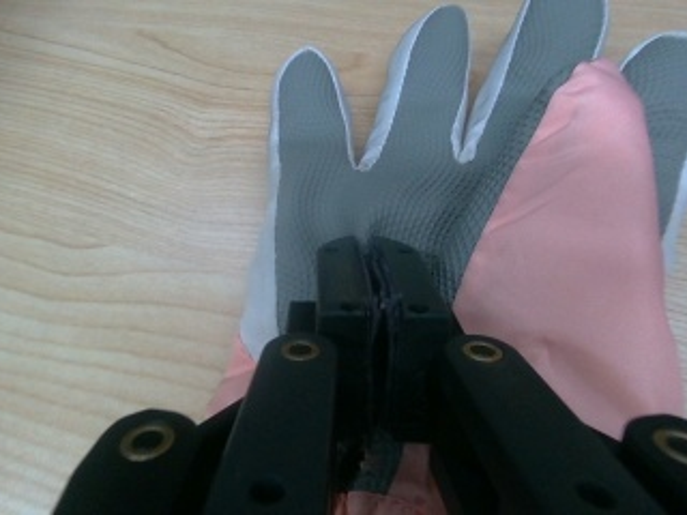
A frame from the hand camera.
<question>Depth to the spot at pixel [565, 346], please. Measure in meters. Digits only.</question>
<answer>0.106</answer>
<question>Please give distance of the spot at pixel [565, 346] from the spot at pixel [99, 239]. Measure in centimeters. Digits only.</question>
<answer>14.2</answer>
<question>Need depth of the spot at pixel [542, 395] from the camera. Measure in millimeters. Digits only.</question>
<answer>64</answer>
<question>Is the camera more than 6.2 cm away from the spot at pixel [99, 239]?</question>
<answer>yes</answer>
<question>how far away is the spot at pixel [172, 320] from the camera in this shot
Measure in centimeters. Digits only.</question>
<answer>14.0</answer>
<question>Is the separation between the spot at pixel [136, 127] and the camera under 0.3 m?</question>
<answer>yes</answer>
